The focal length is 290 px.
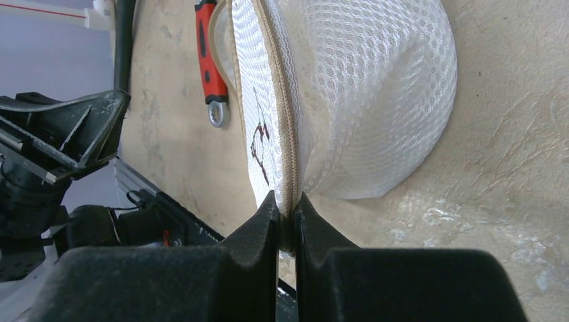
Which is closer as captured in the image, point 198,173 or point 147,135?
point 198,173

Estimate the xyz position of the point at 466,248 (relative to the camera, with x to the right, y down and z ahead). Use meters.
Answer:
(0.104, 0.049, 0.170)

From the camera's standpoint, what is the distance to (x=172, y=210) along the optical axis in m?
0.48

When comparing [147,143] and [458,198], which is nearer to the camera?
[458,198]

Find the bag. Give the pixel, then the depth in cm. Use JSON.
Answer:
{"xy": [362, 87], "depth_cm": 14.0}

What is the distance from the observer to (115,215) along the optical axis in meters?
0.48

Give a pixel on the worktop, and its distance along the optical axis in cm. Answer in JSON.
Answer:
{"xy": [510, 134], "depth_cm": 14.6}

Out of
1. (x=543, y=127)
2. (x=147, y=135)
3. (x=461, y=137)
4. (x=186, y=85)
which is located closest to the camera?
(x=543, y=127)

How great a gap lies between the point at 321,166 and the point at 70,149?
0.26 m

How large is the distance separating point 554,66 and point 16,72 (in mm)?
773

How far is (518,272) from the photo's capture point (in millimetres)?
153

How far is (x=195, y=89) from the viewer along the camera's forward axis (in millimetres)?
372

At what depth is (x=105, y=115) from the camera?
26.8 cm

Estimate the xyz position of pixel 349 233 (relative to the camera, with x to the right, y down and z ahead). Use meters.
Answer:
(0.047, 0.053, 0.229)

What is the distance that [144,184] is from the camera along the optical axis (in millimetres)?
577

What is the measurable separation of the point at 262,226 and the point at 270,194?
0.04 m

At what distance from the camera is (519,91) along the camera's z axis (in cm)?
14.1

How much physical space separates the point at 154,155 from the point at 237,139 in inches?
10.46

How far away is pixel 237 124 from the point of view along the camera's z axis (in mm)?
318
